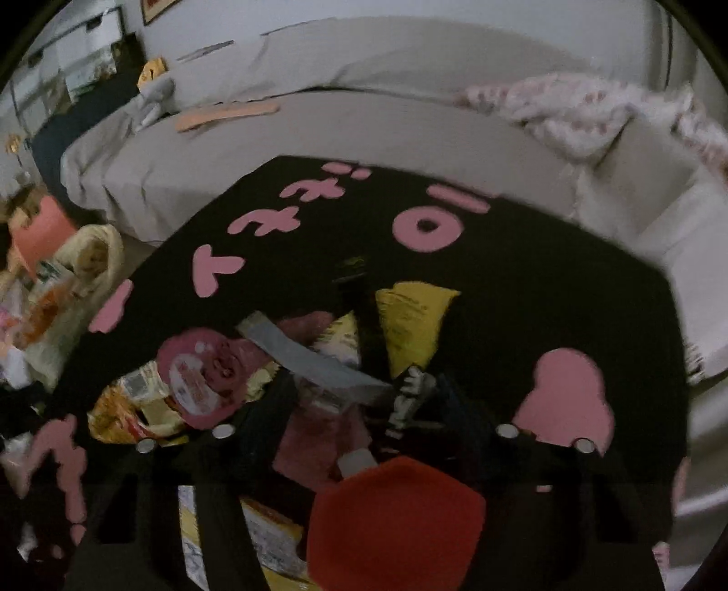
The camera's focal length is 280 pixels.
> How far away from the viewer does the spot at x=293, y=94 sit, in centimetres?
about 72.0 centimetres
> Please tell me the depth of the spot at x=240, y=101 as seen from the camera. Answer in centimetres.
about 84.4 centimetres
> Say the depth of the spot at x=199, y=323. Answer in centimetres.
about 18.2 centimetres
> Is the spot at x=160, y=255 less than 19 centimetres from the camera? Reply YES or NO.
NO
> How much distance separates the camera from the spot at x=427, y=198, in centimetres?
about 24.8 centimetres
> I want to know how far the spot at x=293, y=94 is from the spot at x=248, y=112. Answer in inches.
about 8.0 inches
